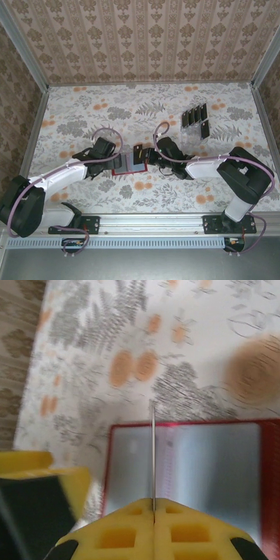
From the camera, how far is the small red folding card holder at [192, 467] in cm?

16.3

From the camera, how far is the spot at pixel [213, 358] in cm?

16.6

From the camera, how far is the spot at pixel [169, 418] in cm?

19.0

